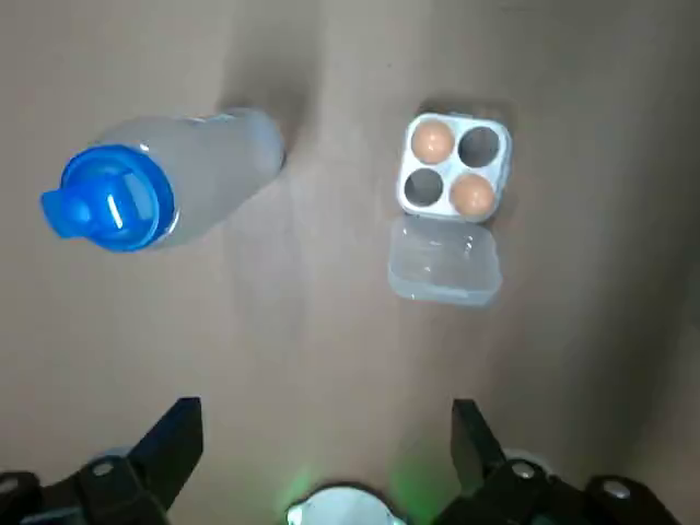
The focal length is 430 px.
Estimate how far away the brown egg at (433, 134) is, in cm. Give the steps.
Physical size ≈ 4.1 cm
Opposite edges: (433, 119), (433, 163)
Size in the image = 163 - 119 = 44 px
Depth = focal length * physical size / size in the image = 430 * 4.1 / 44 = 40.1 cm
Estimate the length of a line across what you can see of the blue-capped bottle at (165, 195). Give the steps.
Physical size ≈ 8.3 cm
Opposite edges: (153, 118), (173, 244)
Size in the image = sqrt((173 - 153)^2 + (244 - 118)^2) = 128 px
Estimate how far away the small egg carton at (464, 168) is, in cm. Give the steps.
Physical size ≈ 10.5 cm
Opposite edges: (402, 158), (507, 175)
Size in the image = sqrt((507 - 402)^2 + (175 - 158)^2) = 106 px
Depth = focal length * physical size / size in the image = 430 * 10.5 / 106 = 42.6 cm
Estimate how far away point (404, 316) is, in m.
0.530
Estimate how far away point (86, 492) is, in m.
0.089
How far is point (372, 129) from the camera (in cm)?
45.0
